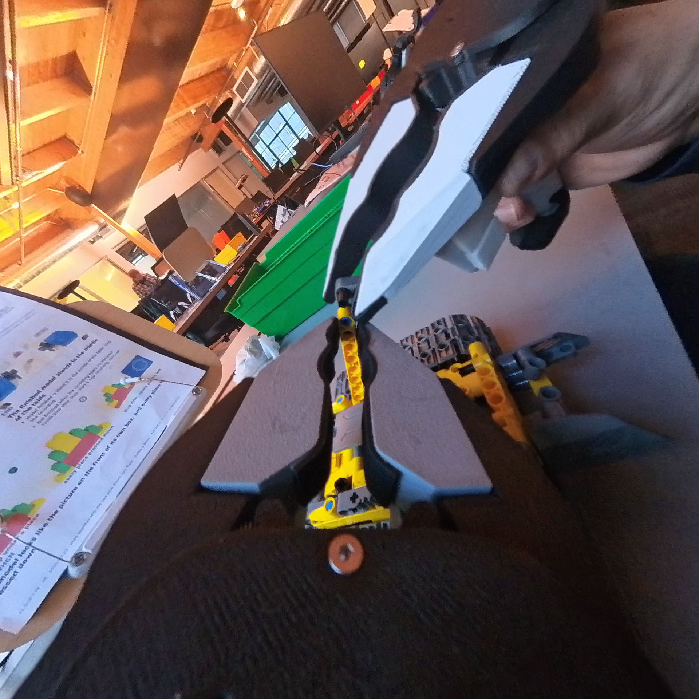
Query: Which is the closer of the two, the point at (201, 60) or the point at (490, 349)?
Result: point at (490, 349)
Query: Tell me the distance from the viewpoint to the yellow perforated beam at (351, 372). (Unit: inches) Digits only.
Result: 5.7
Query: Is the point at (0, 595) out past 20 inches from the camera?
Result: no
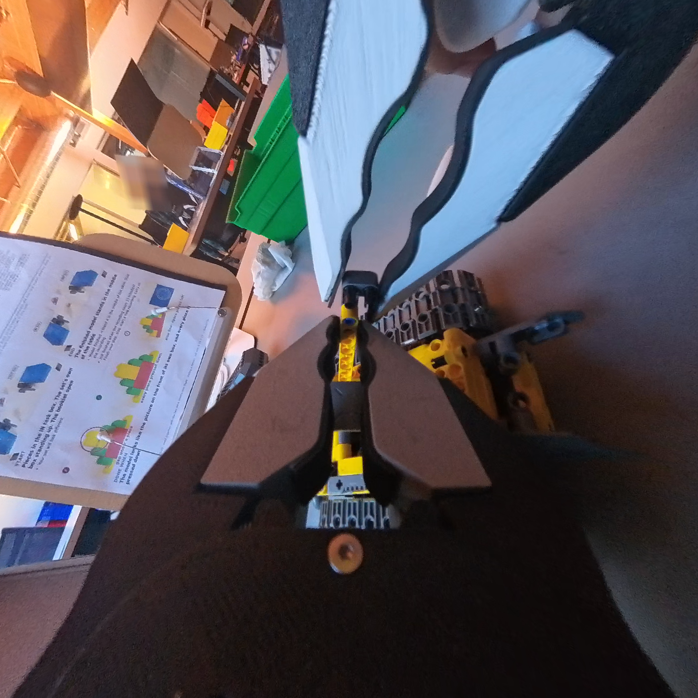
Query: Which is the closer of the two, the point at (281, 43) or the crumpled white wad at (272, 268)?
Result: crumpled white wad at (272, 268)
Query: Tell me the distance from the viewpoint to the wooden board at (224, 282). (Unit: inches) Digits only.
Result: 17.2
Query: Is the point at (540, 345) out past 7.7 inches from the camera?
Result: no
